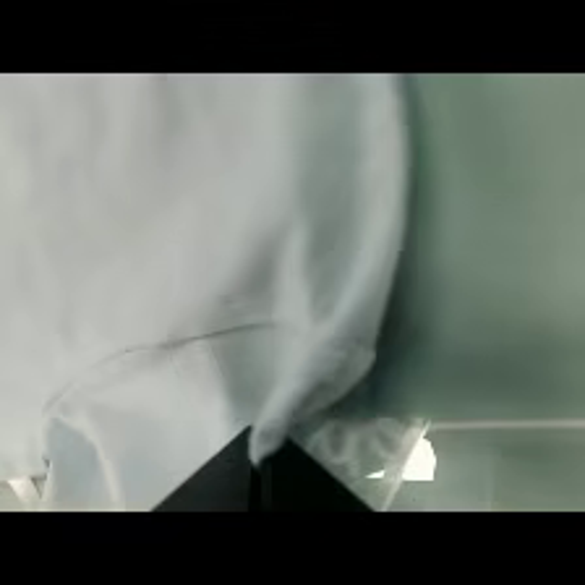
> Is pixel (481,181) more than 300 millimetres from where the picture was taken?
no
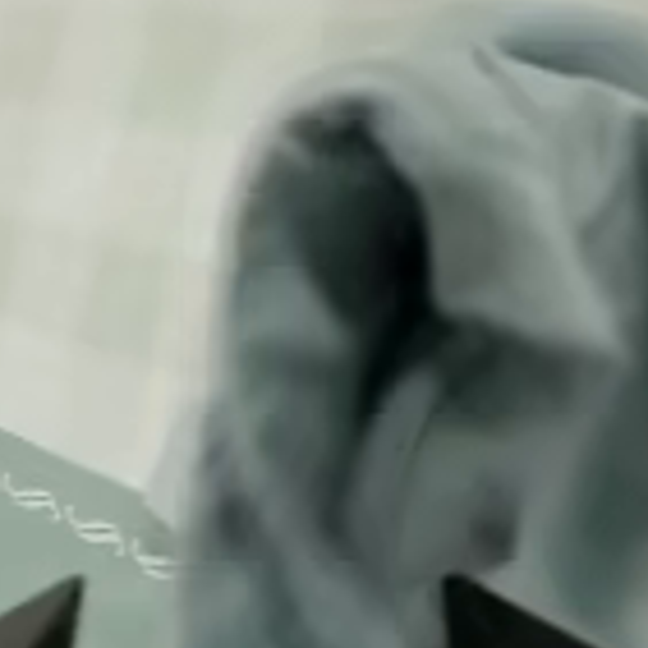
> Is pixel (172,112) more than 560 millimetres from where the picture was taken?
no
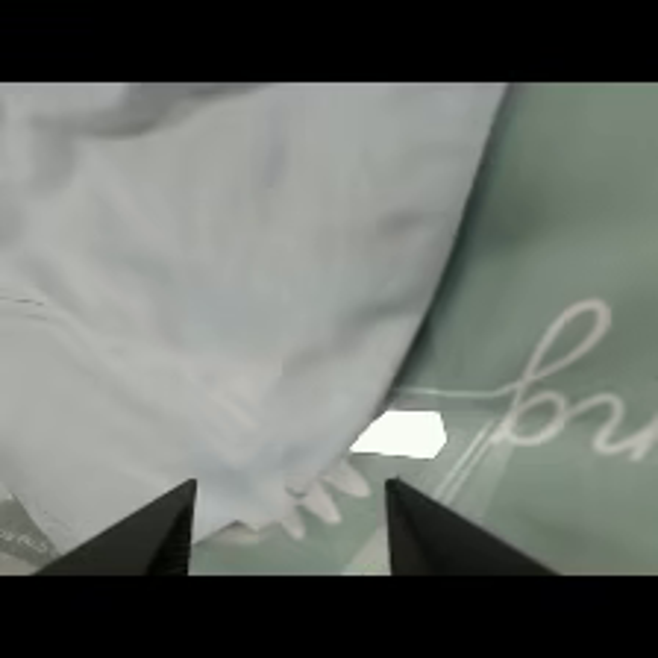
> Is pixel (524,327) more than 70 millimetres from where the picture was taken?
yes
